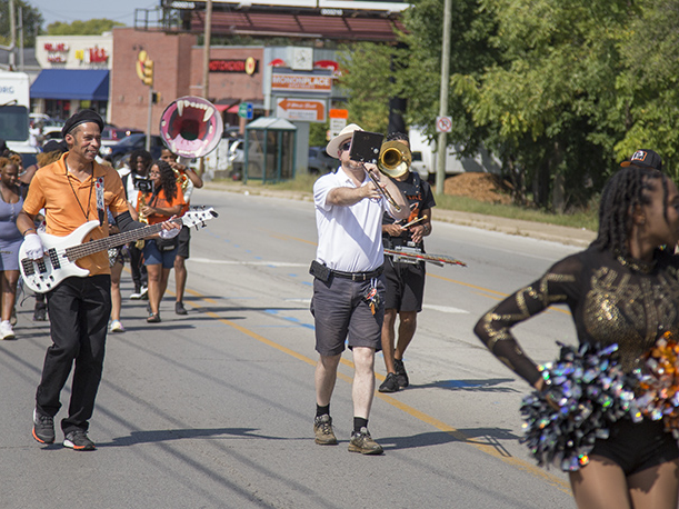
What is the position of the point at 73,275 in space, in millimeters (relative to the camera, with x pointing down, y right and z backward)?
(128, -1653, -5838)

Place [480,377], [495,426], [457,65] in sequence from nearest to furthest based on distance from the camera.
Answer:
[495,426] → [480,377] → [457,65]

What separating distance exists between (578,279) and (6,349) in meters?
7.08

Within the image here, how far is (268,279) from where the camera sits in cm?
1433

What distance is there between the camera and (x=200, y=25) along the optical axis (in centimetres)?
5815

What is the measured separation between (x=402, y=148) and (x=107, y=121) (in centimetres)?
6636

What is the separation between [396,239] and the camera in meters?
7.64

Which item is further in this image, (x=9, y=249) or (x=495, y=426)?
(x=9, y=249)

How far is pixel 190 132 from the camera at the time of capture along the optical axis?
1223 centimetres

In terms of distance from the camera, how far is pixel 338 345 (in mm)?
5931

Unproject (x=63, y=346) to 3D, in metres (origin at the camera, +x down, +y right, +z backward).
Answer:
(0.57, -1.70, -5.80)

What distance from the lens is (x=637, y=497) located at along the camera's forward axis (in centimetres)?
313

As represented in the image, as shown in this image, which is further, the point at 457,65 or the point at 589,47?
the point at 457,65

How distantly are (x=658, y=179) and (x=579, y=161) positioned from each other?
1103 inches

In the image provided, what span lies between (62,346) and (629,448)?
3791mm

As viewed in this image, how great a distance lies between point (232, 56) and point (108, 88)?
15.0 metres

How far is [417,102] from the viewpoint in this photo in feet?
112

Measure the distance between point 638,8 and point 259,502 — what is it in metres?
21.9

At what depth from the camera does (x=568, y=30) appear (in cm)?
2633

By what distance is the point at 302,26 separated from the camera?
5884cm

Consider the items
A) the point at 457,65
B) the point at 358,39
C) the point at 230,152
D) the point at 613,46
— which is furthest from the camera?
the point at 358,39

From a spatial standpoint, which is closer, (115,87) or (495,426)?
(495,426)

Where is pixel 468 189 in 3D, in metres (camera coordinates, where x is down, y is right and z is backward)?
(-2.76, 5.47, -39.43)
